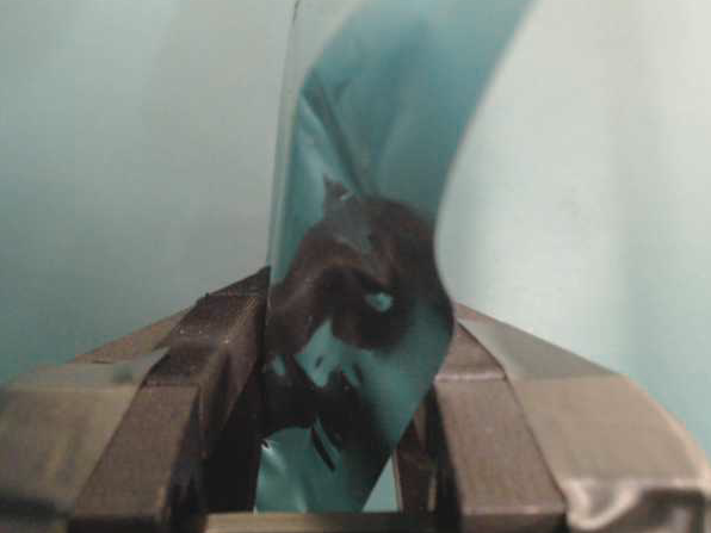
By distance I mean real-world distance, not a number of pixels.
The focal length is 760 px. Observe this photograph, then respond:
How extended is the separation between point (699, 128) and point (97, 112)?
0.181m

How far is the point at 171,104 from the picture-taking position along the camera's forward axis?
207mm

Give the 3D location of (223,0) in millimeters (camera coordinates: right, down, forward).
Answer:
(-38, -77, 219)

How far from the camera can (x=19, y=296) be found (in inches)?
7.18

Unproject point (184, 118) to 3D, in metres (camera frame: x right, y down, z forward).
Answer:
(-0.047, -0.040, 0.206)

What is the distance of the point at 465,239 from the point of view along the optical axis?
8.26 inches

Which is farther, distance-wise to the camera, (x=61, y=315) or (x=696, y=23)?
(x=696, y=23)

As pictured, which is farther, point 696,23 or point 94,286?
point 696,23

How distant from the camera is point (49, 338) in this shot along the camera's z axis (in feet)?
0.586

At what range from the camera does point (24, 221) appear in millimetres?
189

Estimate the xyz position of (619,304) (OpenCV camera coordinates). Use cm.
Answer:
(7.3, 1.1, 21.1)

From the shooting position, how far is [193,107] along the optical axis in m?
0.208

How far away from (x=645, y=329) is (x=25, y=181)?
0.556 ft

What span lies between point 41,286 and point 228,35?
8.8cm

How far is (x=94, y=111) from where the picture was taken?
20.1cm

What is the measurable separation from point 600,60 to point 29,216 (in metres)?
0.176

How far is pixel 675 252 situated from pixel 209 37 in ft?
0.485

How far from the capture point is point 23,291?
7.21 inches

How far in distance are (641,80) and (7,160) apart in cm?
18.9

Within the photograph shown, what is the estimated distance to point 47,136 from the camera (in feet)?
0.645
